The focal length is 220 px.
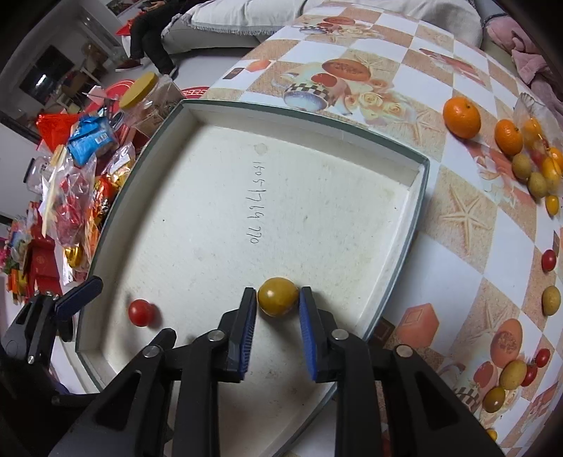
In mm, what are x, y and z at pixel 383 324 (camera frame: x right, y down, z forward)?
(67, 53, 116)

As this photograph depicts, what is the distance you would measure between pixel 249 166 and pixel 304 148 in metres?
0.044

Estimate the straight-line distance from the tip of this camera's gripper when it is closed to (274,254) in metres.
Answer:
0.029

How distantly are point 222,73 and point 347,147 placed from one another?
1.393 metres

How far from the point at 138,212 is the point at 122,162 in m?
0.346

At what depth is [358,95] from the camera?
0.510ft

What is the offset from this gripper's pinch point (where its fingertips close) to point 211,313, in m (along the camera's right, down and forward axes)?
(-0.046, 0.014, 0.010)

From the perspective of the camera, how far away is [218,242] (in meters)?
0.149

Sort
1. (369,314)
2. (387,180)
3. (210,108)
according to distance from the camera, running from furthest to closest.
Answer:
(210,108) → (387,180) → (369,314)

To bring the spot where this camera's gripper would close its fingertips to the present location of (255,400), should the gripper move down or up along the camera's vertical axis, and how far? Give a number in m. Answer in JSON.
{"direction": "down", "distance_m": 0.074}

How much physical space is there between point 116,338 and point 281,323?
176mm

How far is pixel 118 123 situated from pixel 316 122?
67.7 cm

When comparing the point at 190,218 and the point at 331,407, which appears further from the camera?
the point at 190,218

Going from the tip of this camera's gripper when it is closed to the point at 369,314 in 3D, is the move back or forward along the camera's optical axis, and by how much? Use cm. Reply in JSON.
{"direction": "back", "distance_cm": 2.3}

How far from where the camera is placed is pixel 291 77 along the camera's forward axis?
177mm

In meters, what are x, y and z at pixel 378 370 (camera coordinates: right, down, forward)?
(0.038, 0.048, 0.063)

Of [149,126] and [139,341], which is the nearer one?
[139,341]

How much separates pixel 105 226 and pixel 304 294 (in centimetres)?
17.5

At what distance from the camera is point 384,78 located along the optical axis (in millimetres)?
153

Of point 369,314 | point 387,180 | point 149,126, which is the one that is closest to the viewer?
point 369,314

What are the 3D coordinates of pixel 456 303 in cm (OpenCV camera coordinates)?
(12.2, 4.3, 10.4)

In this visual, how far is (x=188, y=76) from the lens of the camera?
1.143m

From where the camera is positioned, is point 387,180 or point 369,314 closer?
point 369,314

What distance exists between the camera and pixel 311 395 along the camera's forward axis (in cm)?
11.2

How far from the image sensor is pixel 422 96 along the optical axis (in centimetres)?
13.9

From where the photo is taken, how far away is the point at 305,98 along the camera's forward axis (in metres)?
0.167

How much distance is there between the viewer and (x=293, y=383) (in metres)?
0.117
